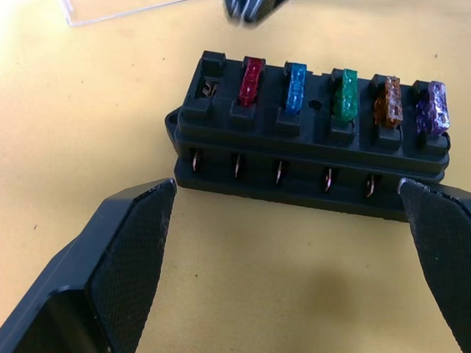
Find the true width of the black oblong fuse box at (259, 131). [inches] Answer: 2 inches
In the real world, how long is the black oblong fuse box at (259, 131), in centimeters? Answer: 11 centimeters
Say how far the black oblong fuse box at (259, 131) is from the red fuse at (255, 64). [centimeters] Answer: 3 centimeters
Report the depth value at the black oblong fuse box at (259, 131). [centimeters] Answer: 11 centimeters
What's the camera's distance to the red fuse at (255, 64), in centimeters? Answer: 12 centimeters
